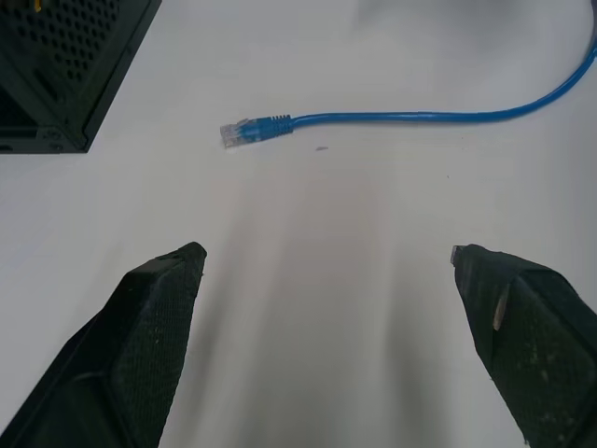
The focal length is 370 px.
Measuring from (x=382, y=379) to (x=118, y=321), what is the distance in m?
0.11

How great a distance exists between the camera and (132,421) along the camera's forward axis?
61 millimetres

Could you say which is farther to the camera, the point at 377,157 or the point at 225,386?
the point at 377,157

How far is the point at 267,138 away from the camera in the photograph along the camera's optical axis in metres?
0.21

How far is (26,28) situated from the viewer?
0.584 ft

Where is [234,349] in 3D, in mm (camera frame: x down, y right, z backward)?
(51, -26, -152)

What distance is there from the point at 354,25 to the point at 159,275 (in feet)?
0.81

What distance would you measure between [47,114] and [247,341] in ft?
0.54

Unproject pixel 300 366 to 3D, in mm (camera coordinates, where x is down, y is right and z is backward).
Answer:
(56, 1, -146)

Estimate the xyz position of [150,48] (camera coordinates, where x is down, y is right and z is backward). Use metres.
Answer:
(-0.135, -0.112, -0.276)

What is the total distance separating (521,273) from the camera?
2.88 inches

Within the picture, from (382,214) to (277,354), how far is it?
0.08 m

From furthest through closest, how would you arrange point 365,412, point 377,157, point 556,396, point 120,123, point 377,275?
1. point 120,123
2. point 377,157
3. point 377,275
4. point 365,412
5. point 556,396

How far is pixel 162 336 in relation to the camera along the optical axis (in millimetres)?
73

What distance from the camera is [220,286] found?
0.546ft

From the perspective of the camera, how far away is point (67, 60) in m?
0.21

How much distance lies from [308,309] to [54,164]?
178 millimetres

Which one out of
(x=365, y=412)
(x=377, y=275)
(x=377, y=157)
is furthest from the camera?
(x=377, y=157)

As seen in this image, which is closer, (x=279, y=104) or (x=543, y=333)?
(x=543, y=333)

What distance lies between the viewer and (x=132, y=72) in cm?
26.2

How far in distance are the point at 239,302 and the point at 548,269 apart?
119 millimetres

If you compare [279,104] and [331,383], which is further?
[279,104]

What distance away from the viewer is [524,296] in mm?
69
